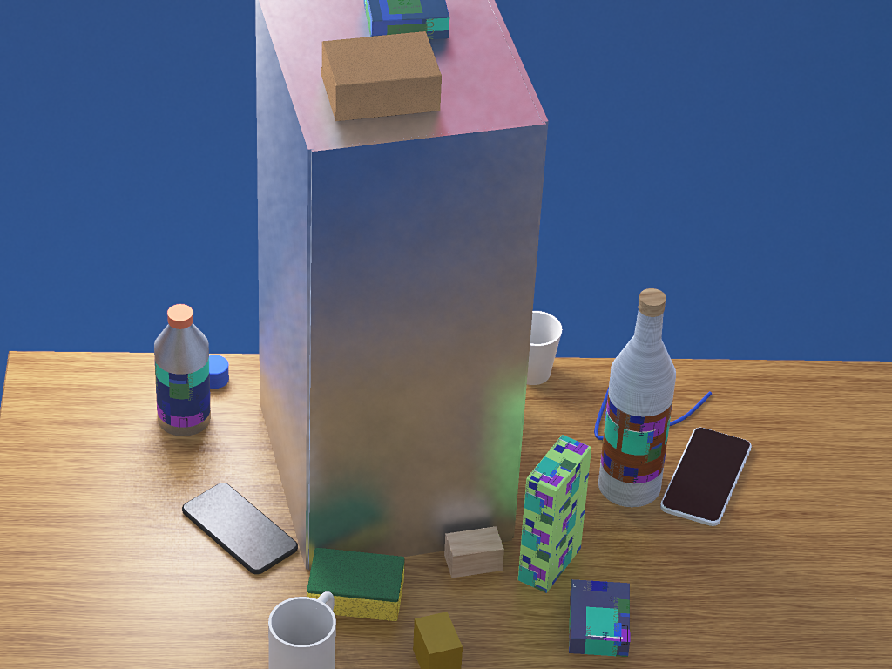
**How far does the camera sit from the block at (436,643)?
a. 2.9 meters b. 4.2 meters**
a. 2.9 meters

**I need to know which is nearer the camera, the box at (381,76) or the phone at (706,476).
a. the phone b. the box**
b. the box

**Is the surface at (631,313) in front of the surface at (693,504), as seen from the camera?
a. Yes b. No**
b. No

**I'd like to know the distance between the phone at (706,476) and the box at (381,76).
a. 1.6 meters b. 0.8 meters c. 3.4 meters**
b. 0.8 meters

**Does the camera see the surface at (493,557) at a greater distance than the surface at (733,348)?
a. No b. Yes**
a. No

